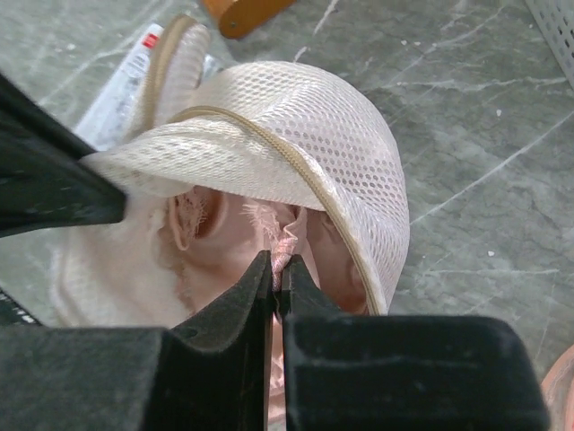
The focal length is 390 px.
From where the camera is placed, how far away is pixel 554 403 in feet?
0.783

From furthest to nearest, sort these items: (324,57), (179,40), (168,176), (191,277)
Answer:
(324,57), (191,277), (179,40), (168,176)

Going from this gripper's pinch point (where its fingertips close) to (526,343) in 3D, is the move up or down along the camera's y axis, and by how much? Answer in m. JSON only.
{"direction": "down", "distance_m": 0.073}

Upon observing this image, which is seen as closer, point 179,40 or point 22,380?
point 22,380

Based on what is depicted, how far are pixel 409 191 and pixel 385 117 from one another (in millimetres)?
63

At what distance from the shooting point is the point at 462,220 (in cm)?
28.8

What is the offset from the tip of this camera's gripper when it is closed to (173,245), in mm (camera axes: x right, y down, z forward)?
(-52, -4, 39)

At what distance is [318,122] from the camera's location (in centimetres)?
16.5

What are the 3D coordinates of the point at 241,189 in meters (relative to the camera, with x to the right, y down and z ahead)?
(-0.016, -0.010, 0.140)

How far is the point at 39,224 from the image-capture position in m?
0.142

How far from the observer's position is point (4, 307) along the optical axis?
0.338 m

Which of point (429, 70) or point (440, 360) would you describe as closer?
point (440, 360)

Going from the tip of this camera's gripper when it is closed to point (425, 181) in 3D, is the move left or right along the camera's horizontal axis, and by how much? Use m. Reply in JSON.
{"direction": "right", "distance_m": 0.108}

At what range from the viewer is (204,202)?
192 millimetres

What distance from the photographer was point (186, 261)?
19.5 cm

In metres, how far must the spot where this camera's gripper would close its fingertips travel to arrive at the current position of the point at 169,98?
0.080

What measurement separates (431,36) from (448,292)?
203mm

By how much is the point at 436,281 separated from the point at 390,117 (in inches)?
5.18

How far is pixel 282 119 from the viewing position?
0.157 meters

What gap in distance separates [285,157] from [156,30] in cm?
28.4

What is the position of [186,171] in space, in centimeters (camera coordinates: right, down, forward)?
(-3.5, -1.5, 13.8)

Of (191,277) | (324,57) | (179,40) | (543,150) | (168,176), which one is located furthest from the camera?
(324,57)

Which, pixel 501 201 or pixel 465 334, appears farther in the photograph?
pixel 501 201

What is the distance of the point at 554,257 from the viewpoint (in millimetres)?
274

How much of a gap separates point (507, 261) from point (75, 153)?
28.0 cm

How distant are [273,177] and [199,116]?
0.035 m

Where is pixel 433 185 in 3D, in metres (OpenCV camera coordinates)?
(0.112, -0.023, 0.294)
